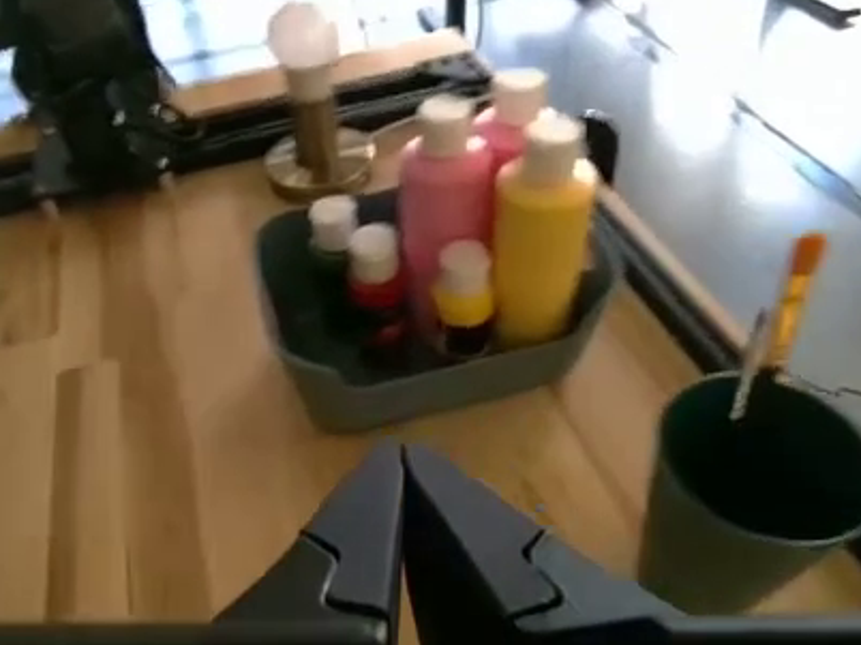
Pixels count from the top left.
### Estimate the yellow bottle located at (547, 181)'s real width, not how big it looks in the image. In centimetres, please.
Roughly 4.7 cm.

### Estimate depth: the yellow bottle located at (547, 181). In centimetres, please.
Close to 34.3 cm.

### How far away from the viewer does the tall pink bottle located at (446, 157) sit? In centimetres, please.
The depth is 36.6 cm.

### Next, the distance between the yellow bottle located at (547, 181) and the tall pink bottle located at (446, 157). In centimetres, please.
I'd say 5.5 cm.

